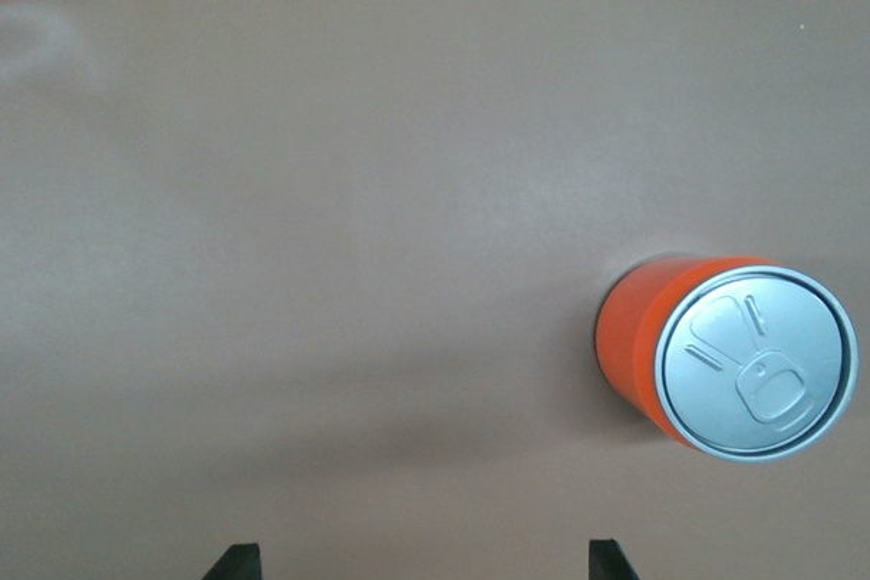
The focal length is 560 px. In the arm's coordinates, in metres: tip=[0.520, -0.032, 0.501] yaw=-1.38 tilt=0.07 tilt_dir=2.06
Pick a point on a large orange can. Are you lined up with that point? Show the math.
Large orange can: at (732, 348)
Going straight down, the gripper lands at: (477, 339)
Gap right in the picture: about 0.216 m
Gap up in the picture: about 0.016 m
Picture right, in the arm's axes = (cos(yaw), sin(yaw)) = (cos(-1.38), sin(-1.38)) = (0.190, -0.982)
Picture up, in the arm's axes = (-sin(yaw), cos(yaw)) = (0.982, 0.190)
Move = gap right * picture right + gap up * picture up = 0.216 * (0.190, -0.982) + 0.016 * (0.982, 0.190) = (0.057, -0.209) m
Target = tip + move = (0.520, -0.032) + (0.057, -0.209) = (0.577, -0.241) m
Length of the move = sqrt(0.057^2 + (-0.209)^2) = 0.217 m
Lined up (within 0.02 m)? 0.217 >= 0.02, so no
